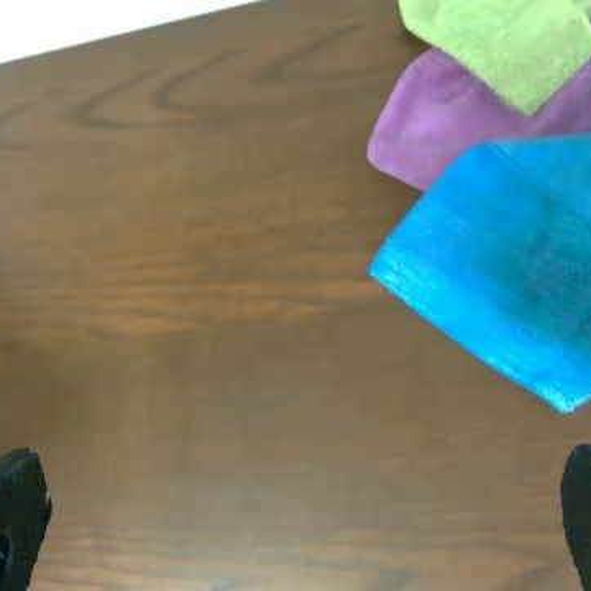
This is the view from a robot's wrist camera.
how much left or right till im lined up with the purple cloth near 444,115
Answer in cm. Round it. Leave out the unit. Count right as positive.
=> 12
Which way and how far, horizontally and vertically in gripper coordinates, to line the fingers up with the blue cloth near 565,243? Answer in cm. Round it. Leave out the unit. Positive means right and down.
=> 18, 5
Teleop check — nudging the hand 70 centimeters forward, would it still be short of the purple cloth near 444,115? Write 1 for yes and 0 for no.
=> 0
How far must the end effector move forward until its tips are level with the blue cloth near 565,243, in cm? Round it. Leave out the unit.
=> 27
